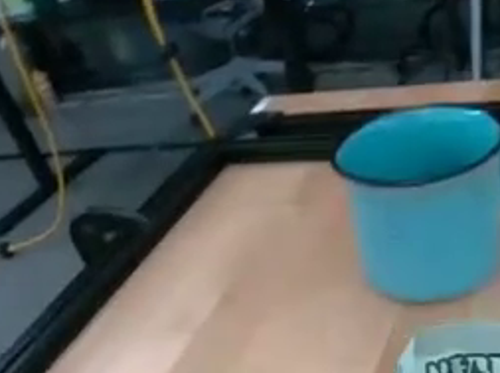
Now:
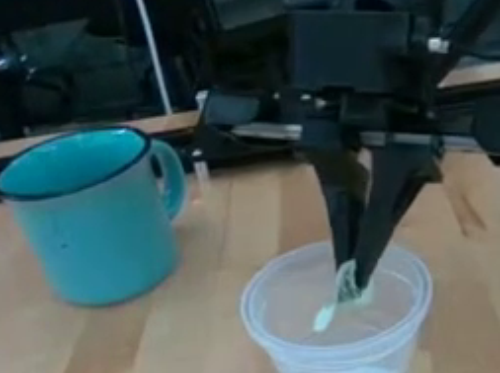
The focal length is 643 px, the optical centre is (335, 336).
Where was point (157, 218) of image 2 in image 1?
[492, 216]
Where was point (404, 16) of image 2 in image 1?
out of view
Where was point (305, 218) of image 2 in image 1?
out of view
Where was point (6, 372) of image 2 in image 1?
[314, 359]
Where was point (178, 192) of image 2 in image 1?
out of view
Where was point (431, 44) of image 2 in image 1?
out of view
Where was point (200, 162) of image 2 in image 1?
out of view
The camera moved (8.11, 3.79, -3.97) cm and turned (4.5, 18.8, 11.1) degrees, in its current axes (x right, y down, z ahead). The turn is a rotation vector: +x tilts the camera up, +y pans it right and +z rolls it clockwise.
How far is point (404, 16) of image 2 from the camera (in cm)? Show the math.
Match in image 1: out of view, so can't triangulate
Depth by eye ≈ 28.1 cm
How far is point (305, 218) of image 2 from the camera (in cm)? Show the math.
Match in image 1: out of view, so can't triangulate
Depth by eye ≈ 53.6 cm
